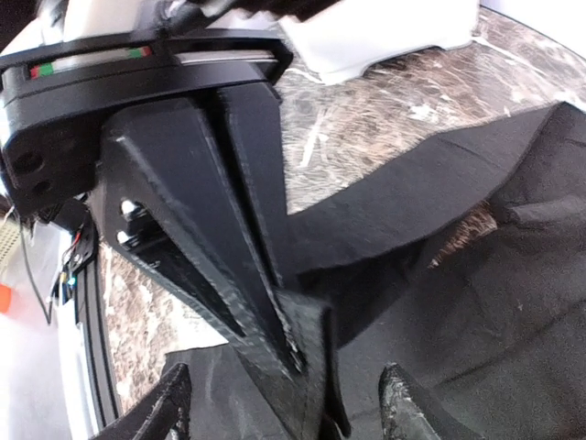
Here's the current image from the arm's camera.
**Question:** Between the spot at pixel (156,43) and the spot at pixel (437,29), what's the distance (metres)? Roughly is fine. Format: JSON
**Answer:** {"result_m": 0.36}

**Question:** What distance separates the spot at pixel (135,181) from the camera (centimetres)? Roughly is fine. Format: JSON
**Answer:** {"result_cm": 6}

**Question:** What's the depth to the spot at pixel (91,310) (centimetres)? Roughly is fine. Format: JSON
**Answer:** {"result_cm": 38}

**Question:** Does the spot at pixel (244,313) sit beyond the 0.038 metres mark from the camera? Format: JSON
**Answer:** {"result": true}

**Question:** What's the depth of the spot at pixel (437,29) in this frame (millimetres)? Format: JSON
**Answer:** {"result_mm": 292}

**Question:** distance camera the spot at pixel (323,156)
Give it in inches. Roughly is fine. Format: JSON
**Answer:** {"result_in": 13}

